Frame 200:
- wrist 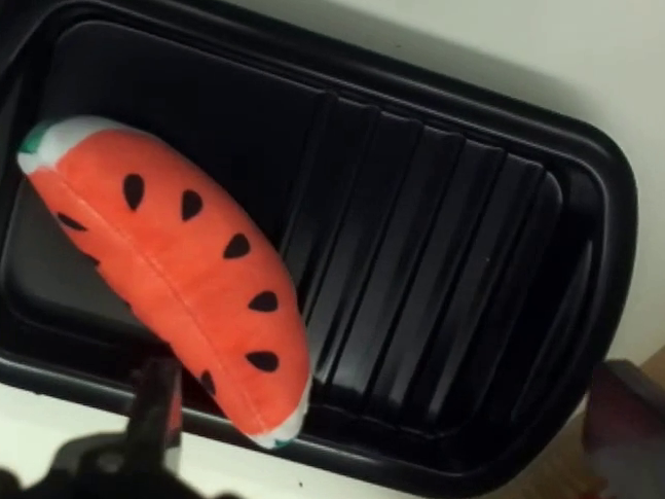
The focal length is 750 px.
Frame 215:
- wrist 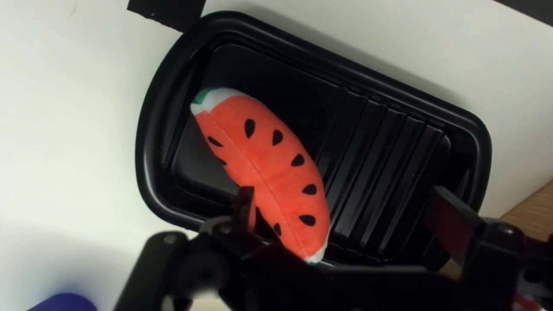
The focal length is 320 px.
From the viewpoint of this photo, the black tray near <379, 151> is 25.5 centimeters away.
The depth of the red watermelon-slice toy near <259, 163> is 20.4 centimeters.
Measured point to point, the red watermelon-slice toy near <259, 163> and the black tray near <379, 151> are 10.8 centimeters apart.
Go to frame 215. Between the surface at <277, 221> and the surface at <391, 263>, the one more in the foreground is the surface at <277, 221>.
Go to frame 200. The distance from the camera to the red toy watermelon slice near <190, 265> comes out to 25.0 centimeters.
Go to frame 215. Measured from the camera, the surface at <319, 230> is 21.3 centimeters away.
